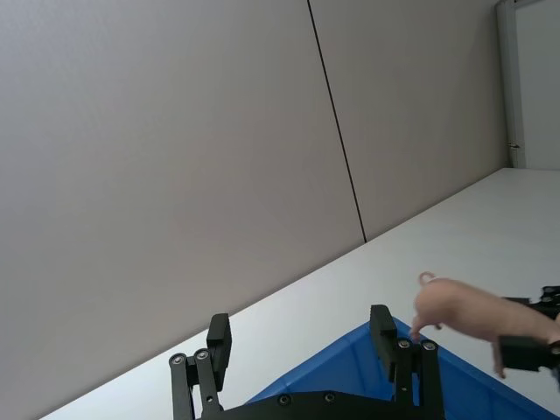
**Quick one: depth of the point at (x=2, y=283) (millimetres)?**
401mm

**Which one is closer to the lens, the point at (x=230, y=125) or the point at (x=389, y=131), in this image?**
The point at (x=230, y=125)

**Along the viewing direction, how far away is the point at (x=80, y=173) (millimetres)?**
430mm

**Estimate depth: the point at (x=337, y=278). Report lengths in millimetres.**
560mm

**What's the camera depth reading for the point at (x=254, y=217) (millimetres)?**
545mm

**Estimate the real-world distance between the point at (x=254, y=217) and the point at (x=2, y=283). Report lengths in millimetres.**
327mm

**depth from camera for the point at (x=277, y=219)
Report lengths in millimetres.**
563mm

